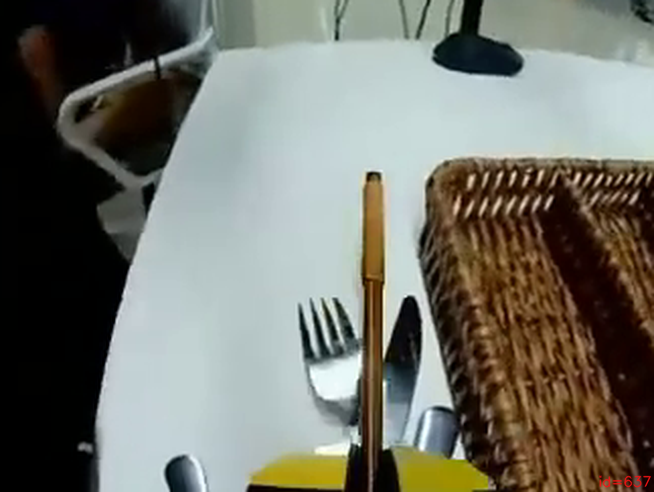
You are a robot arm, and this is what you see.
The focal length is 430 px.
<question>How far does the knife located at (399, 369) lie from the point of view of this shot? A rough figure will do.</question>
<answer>about 20 centimetres</answer>
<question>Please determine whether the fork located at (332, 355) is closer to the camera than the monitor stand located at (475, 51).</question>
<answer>yes</answer>
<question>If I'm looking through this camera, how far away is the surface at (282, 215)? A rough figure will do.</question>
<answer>about 28 centimetres</answer>
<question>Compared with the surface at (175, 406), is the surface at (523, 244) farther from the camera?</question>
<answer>yes</answer>
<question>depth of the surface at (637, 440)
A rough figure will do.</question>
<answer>about 15 centimetres</answer>
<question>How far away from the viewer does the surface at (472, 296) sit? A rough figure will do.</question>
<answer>about 17 centimetres</answer>
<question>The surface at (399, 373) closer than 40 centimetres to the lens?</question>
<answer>yes</answer>
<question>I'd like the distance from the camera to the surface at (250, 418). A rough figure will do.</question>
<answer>about 19 centimetres</answer>
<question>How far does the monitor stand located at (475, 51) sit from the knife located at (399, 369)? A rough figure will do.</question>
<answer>about 37 centimetres</answer>
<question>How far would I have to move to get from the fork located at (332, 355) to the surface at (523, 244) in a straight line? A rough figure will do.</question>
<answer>about 13 centimetres</answer>
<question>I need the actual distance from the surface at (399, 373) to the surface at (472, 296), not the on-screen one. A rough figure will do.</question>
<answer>about 6 centimetres</answer>
